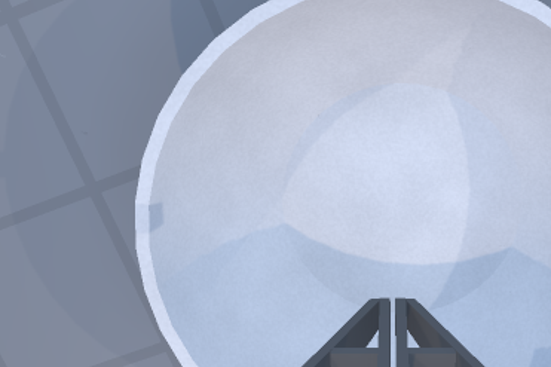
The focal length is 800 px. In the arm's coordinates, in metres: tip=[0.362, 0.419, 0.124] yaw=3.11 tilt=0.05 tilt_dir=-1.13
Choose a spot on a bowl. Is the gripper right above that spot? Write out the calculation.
Bowl: at (404, 190)
Going straight down, the gripper lands at: (398, 197)
Offset right in the image ≈ 0.002 m
Offset up in the image ≈ 0.002 m
Image right, in the arm's axes = (cos(yaw), sin(yaw)) = (cos(3.11), sin(3.11)) = (-1.000, 0.032)
Image up, in the arm's axes = (-sin(yaw), cos(yaw)) = (-0.032, -1.000)
Move = offset right * image right + offset up * image up = 0.002 * (-1.000, 0.032) + 0.002 * (-0.032, -1.000) = (-0.002, -0.002) m
Goal = tip + move = (0.362, 0.419) + (-0.002, -0.002) = (0.360, 0.417) m
Length of the move = sqrt((-0.002)^2 + (-0.002)^2) = 0.003 m
Lined up (within 0.02 m)? 0.003 < 0.02, so yes
